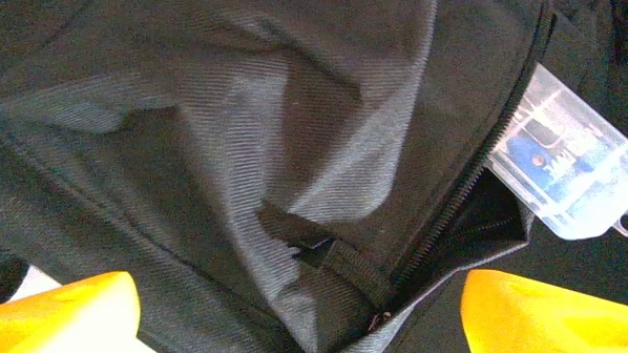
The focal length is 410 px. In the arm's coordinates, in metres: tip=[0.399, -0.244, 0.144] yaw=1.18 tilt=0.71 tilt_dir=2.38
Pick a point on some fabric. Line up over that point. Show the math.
Fabric: at (218, 45)
Where the gripper would land: (259, 267)
Error right in the picture: about -0.017 m
Error up in the picture: about 0.070 m
Picture right, in the arm's axes = (cos(yaw), sin(yaw)) = (cos(1.18), sin(1.18)) = (0.381, 0.925)
Picture up, in the arm's axes = (-sin(yaw), cos(yaw)) = (-0.925, 0.381)
Move = error right * picture right + error up * picture up = -0.017 * (0.381, 0.925) + 0.070 * (-0.925, 0.381) = (-0.071, 0.011) m
Goal = tip + move = (0.399, -0.244) + (-0.071, 0.011) = (0.328, -0.233) m
Distance to move = sqrt((-0.071)^2 + 0.011^2) = 0.072 m
Already lined up (within 0.02 m)? 0.072 >= 0.02, so no
